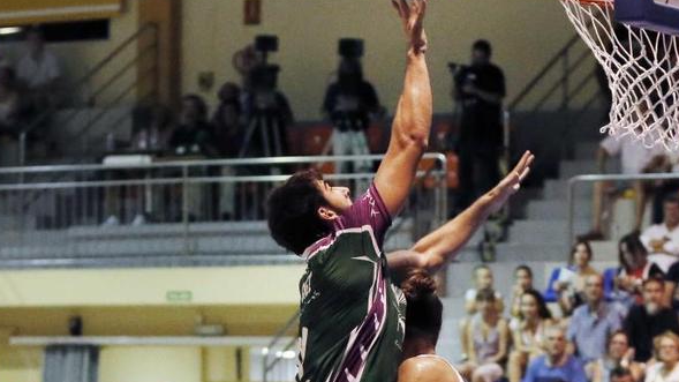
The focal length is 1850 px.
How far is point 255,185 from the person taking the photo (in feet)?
55.6

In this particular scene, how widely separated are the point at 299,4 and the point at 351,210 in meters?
14.8

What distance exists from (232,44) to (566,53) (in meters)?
3.95

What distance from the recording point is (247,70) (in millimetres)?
18654

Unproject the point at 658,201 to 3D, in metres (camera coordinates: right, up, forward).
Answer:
(2.48, -0.08, 14.31)

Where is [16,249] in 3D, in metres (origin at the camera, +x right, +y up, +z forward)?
(-3.09, -0.56, 17.68)

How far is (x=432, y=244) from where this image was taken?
240 inches

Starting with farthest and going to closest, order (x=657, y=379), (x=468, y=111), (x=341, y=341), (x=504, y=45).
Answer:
1. (x=504, y=45)
2. (x=468, y=111)
3. (x=657, y=379)
4. (x=341, y=341)

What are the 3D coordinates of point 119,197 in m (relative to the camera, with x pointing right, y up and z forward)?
(-2.12, -0.07, 17.80)

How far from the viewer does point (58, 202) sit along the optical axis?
1846cm

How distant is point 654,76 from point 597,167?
745 centimetres

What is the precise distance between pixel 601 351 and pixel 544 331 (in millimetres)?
509

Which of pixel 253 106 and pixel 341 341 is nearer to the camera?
pixel 341 341

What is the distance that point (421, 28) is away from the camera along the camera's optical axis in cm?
555

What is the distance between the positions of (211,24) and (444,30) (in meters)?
2.84

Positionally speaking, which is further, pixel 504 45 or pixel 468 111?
pixel 504 45

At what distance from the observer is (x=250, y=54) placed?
1878cm

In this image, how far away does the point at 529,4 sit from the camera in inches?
743

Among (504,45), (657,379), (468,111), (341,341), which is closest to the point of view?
(341,341)

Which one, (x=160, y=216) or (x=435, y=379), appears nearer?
(x=435, y=379)

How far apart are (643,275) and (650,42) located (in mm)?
5645

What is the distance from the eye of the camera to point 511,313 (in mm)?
14328

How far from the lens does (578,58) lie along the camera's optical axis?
18461 mm
